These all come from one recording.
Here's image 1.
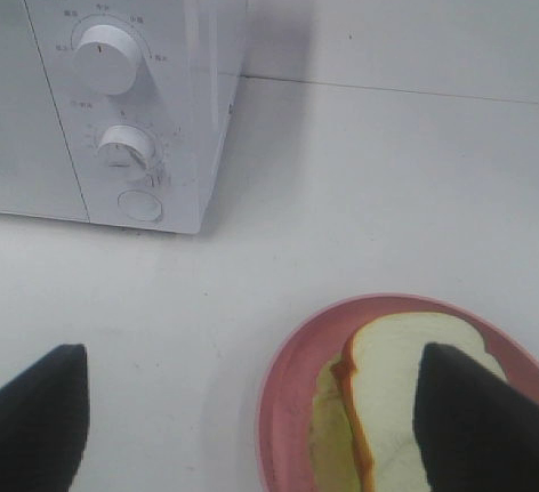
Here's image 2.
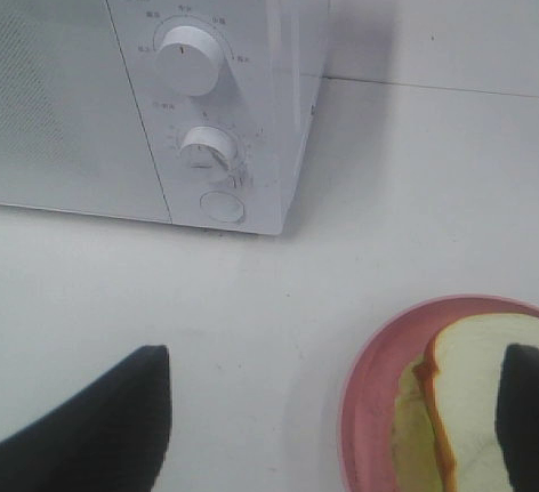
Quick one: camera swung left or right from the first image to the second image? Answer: left
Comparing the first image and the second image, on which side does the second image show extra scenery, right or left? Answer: left
